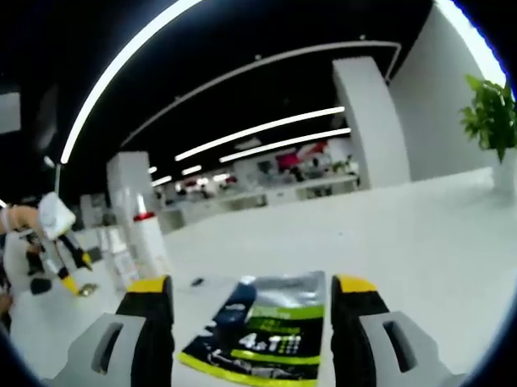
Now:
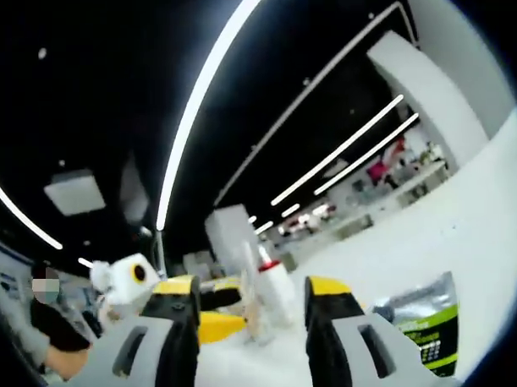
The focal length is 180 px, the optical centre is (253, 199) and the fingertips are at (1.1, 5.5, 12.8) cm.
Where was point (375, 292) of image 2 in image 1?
[244, 269]
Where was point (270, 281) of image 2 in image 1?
[143, 233]
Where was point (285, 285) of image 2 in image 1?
[156, 239]
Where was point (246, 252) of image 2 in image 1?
[126, 198]
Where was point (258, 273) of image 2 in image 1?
[133, 222]
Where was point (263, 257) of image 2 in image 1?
[140, 206]
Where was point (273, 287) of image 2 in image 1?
[145, 240]
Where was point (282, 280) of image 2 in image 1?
[153, 234]
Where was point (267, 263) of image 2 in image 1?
[142, 213]
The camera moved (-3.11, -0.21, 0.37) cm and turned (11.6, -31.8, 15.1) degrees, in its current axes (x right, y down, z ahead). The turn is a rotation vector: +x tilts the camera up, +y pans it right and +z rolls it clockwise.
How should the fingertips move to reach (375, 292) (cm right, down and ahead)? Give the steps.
In image 1: (244, 269)
Lens distortion: too large to triangulate
Depth by eye ≈ 21.4 cm
Right of the camera ≈ 19.8 cm
Down from the camera ≈ 15.2 cm
Offset = (right, down, depth) − fingertips = (19.8, 15.2, 21.4) − (1.1, 5.5, 12.8) = (18.7, 9.7, 8.6) cm
Between the fingers? no
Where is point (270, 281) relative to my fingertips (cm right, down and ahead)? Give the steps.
In image 1: (143, 233)
Lens distortion: too large to triangulate
Depth by eye ≈ 29.2 cm
Right of the camera ≈ 3.0 cm
Down from the camera ≈ 14.4 cm
Offset = (right, down, depth) − fingertips = (3.0, 14.4, 29.2) − (1.1, 5.5, 12.8) = (1.9, 8.9, 16.4) cm
Between the fingers? no
